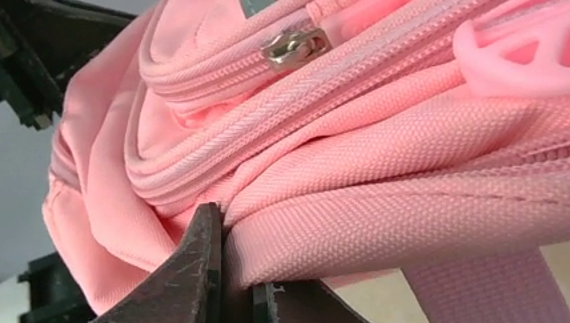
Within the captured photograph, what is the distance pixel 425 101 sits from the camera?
0.111 m

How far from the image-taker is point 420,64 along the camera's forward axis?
0.115 m

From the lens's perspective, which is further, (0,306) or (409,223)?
(0,306)

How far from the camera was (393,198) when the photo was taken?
0.100m

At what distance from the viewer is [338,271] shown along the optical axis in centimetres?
9.9

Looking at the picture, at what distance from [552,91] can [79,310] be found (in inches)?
16.94

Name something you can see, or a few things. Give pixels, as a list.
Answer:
- strap [492,299]

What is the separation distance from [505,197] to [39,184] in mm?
765

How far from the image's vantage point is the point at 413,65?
0.377 ft

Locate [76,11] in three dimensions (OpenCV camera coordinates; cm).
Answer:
(-12.4, -9.0, 33.3)

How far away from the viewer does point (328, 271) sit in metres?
0.099

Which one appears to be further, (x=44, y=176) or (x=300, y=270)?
(x=44, y=176)

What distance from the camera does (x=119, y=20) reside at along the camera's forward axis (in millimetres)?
346

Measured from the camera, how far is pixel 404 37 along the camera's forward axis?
112 mm

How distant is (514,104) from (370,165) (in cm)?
2.7

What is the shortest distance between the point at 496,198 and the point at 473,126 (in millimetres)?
14

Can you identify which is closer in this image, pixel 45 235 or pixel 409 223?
pixel 409 223

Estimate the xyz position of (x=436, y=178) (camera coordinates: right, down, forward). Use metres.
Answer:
(0.026, 0.003, 0.103)
